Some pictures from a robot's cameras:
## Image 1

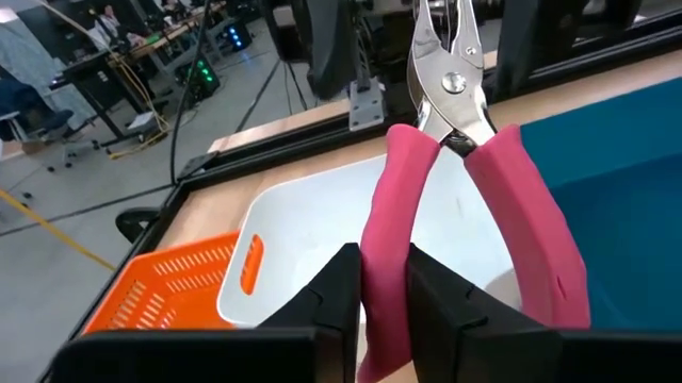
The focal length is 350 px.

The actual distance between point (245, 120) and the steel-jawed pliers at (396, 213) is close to 3.25 meters.
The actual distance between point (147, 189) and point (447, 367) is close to 3.20 meters.
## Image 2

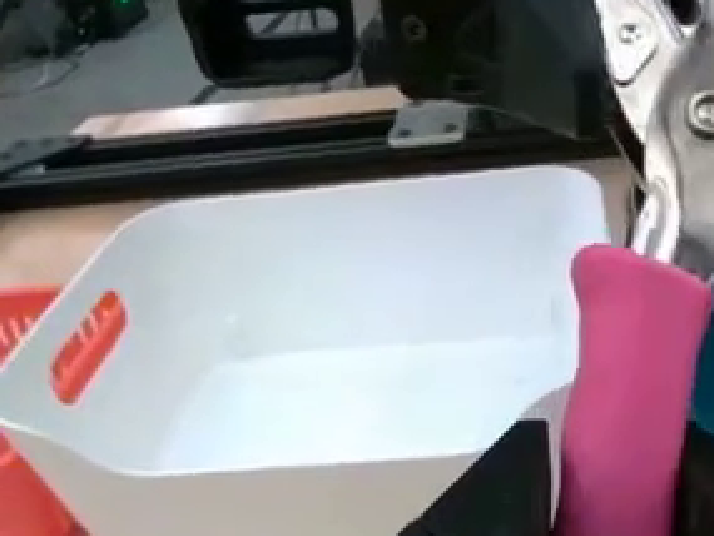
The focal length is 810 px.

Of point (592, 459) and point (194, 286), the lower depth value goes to point (592, 459).
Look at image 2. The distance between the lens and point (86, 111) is 3.60 meters.
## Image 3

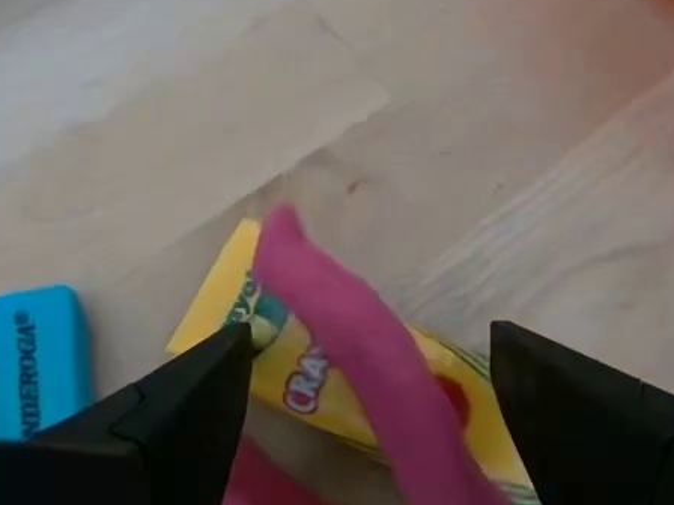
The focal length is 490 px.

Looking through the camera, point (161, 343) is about 0.12 meters away.
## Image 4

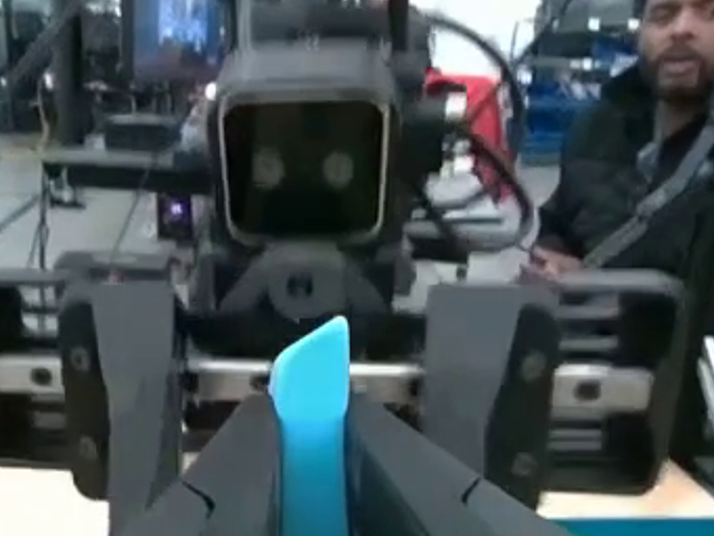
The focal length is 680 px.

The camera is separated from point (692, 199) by 0.55 meters.
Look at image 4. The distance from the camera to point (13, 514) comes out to 0.41 meters.
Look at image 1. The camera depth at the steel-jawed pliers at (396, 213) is 0.10 meters.
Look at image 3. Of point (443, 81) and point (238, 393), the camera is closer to point (238, 393).
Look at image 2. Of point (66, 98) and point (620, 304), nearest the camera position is point (620, 304).
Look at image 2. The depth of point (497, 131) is 0.51 meters.
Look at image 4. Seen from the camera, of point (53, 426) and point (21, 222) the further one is point (21, 222).
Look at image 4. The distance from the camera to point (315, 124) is 0.18 meters.
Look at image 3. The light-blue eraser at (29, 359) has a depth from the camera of 0.11 meters.
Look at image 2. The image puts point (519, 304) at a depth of 0.35 meters.
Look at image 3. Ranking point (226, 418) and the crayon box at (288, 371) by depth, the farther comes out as the crayon box at (288, 371).
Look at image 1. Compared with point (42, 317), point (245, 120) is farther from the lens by 1.19 meters.
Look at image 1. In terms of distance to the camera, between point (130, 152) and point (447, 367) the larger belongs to point (130, 152).
